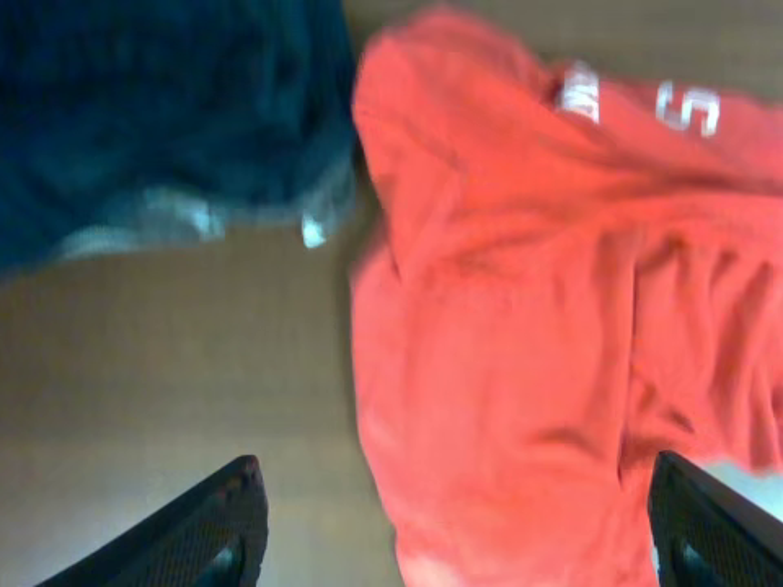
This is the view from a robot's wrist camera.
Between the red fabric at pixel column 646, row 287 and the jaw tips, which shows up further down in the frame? the jaw tips
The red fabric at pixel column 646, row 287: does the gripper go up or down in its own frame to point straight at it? down
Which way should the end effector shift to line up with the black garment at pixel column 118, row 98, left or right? left
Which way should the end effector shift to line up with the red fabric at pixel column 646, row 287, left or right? right
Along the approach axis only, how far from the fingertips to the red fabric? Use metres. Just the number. 0.316
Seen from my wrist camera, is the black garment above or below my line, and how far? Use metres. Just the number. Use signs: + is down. -0.037
